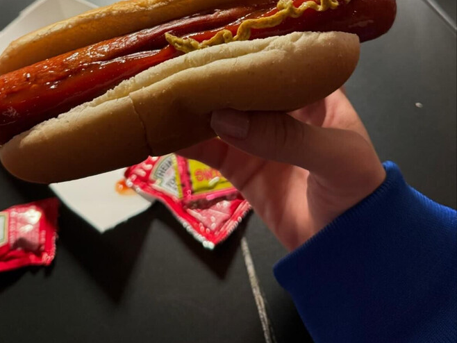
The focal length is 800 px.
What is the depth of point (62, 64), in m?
0.32
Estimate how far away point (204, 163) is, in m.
0.40
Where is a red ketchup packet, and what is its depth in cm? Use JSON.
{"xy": [2, 241], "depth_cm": 39.2}
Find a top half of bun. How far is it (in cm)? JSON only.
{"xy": [167, 1], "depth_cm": 33.0}
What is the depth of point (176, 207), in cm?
39.1
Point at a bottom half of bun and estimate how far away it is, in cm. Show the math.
Pixel: (183, 104)
Edge pixels: (5, 165), (358, 43)
Size in pixels = √((358 - 5)² + (165 - 43)²) = 373 px
Real size ≈ 14.6 cm
Depth = focal length × real size / size in pixels = 800 × 14.6 / 373 = 31.3 cm
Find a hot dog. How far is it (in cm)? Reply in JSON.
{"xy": [177, 67], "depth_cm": 31.2}
